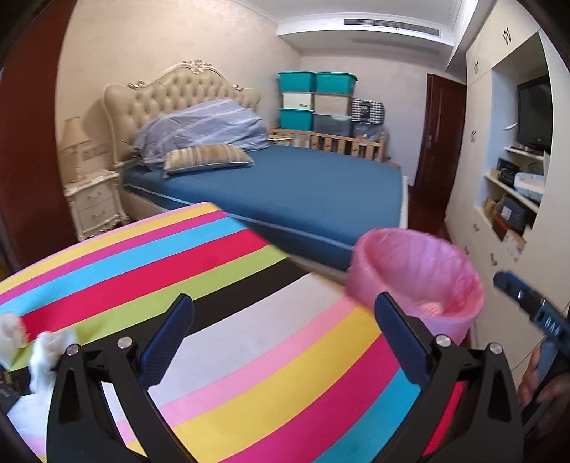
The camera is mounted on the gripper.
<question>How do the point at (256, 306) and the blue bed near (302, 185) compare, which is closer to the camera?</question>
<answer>point at (256, 306)</answer>
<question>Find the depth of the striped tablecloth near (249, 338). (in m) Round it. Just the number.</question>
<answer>0.20</answer>
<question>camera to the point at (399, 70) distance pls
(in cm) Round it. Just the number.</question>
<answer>254</answer>
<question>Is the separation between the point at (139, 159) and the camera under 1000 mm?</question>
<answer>no</answer>
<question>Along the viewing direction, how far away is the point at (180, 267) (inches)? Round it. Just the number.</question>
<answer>11</answer>
